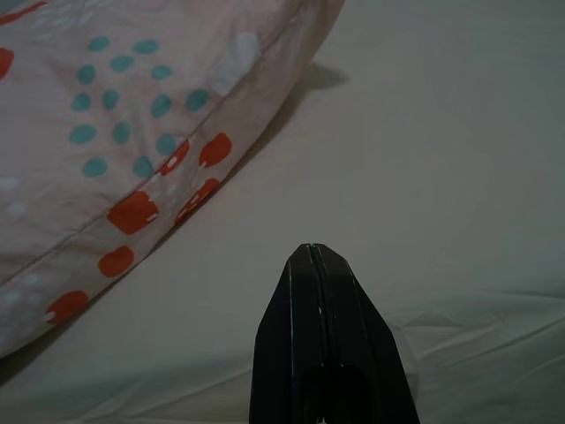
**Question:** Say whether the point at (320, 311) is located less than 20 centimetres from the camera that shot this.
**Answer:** Yep.

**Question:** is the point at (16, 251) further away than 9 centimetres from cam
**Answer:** Yep.

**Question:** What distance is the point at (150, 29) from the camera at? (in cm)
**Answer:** About 25.5 centimetres.

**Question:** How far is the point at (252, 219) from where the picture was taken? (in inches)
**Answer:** About 11.1 inches.

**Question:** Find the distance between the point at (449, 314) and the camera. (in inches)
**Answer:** About 8.7 inches.

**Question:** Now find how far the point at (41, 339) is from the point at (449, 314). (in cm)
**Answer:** About 26.2 centimetres.

